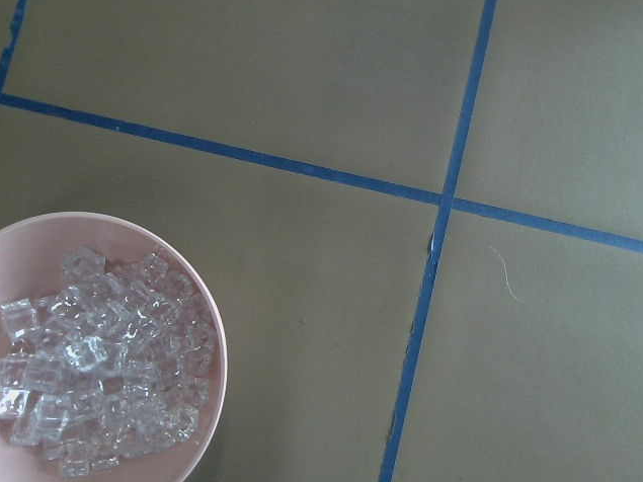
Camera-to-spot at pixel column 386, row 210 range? It's about 0.401 m away.
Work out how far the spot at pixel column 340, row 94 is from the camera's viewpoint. Approximately 0.408 m.
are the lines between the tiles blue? Yes, the lines between the tiles are blue.
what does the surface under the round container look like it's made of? Ceramic or stone tile
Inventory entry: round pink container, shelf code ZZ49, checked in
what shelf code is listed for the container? The listed shelf code is ZZ49.
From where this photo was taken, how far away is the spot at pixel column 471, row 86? The camera is 0.408 m from the spot at pixel column 471, row 86.
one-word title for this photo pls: Cubes
